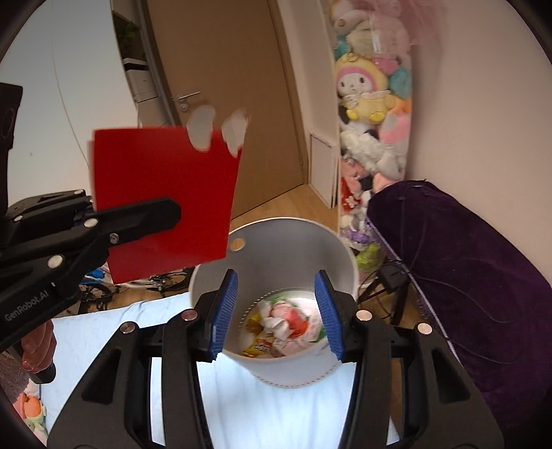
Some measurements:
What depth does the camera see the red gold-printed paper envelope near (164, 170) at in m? about 0.096m
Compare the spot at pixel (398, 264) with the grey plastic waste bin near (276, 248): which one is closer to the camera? the grey plastic waste bin near (276, 248)
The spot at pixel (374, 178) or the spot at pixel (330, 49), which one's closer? the spot at pixel (330, 49)
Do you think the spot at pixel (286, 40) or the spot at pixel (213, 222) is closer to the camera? the spot at pixel (213, 222)
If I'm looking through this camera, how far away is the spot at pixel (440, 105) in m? about 0.410m
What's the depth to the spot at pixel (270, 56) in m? about 1.115m
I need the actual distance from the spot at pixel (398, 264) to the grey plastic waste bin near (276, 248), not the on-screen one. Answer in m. about 0.340m
